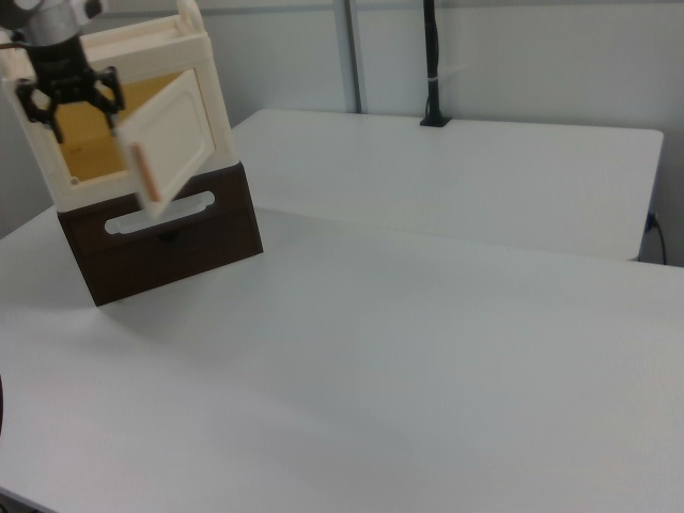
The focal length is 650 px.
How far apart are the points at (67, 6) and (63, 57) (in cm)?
6.8
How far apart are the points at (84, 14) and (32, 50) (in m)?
0.09
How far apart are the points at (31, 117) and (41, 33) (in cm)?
15.5
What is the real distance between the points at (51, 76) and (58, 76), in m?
0.009
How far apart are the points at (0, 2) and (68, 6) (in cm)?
13.8
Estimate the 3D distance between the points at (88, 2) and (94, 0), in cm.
1.2
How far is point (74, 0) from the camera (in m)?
0.87
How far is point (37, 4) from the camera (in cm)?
77.1
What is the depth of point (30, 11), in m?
0.76
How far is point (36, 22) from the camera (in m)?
0.83
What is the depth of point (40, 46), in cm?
88.9
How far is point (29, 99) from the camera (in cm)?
93.9
